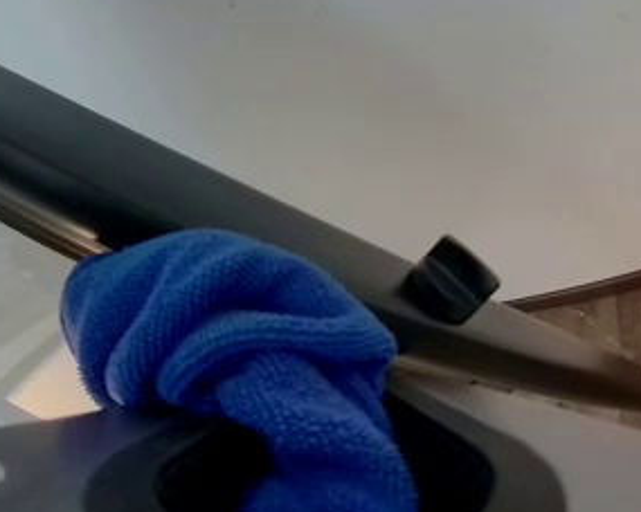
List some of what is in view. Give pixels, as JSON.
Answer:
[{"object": "cloth", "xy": [282, 391]}, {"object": "black knob", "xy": [455, 281]}]

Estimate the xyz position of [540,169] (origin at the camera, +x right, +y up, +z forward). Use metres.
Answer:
(0.330, 0.121, 0.442)

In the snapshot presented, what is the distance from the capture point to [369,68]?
14.71 inches

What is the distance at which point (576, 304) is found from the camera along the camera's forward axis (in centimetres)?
87.6

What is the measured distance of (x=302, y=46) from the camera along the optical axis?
1.211 ft

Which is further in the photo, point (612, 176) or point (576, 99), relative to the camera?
point (612, 176)

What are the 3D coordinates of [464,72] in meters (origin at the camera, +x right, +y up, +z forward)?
(0.170, 0.211, 0.343)

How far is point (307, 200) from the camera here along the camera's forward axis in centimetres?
66.9

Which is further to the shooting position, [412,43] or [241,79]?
[241,79]

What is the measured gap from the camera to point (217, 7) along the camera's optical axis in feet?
1.125

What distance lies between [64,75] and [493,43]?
2.341 ft

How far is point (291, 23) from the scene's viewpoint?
34.4 centimetres

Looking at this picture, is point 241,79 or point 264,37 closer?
point 264,37

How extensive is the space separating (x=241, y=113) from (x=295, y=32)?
0.178 meters

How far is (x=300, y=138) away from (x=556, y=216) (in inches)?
18.43

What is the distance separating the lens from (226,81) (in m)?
0.449

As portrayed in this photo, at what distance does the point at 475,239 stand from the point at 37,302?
9.490 ft

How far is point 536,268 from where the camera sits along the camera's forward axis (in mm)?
699
